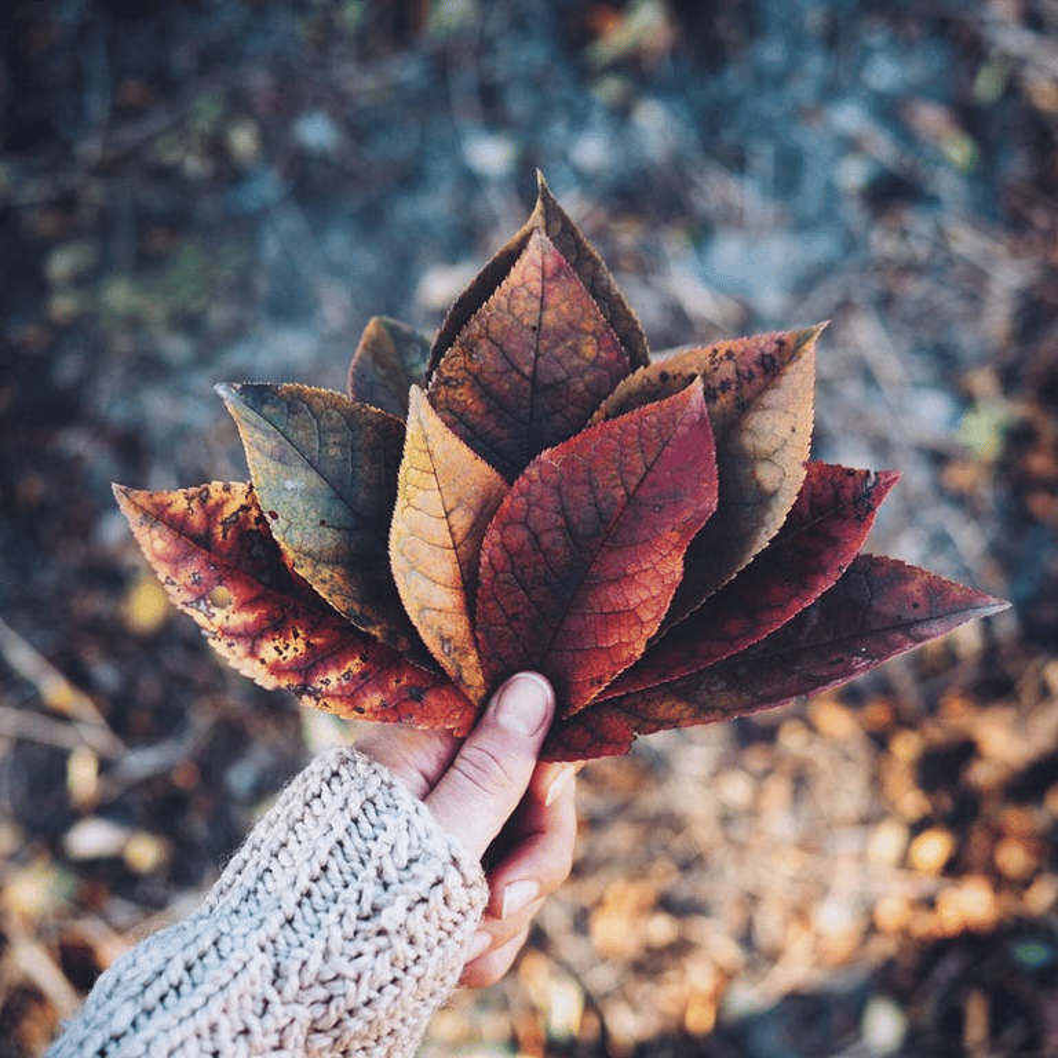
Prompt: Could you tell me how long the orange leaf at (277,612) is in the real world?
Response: 0.126 meters

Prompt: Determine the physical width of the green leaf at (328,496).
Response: 0.042 meters

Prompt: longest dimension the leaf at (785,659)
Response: 0.137 meters

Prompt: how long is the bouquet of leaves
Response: 0.261 meters

